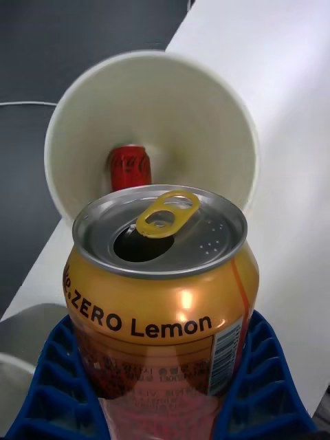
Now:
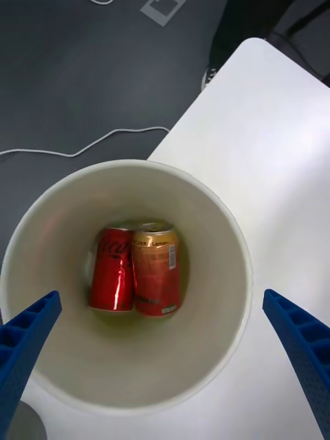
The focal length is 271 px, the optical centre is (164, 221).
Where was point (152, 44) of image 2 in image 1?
out of view
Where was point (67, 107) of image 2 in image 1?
[48, 51]
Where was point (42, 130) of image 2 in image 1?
[26, 80]
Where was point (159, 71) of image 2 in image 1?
[140, 0]
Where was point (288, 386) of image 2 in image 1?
[290, 274]
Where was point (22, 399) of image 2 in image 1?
[63, 303]
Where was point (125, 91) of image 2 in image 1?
[106, 26]
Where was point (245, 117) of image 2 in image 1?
[238, 25]
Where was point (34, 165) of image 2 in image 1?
[24, 118]
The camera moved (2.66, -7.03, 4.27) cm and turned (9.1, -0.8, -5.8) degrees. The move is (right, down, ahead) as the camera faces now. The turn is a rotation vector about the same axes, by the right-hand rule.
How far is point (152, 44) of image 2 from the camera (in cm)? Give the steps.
Match in image 1: out of view, so can't triangulate
Estimated depth ≈ 133.6 cm
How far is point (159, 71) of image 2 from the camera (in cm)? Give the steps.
Match in image 1: (140, 0)
Lens distortion: small
Without the rotation = (140, 0) rotated by (-9.1, 0.8, 5.8) degrees = (164, 63)
Shift in y = 63 - 71 = -8 px, too small to triangulate
Estimated depth ≈ 132.5 cm
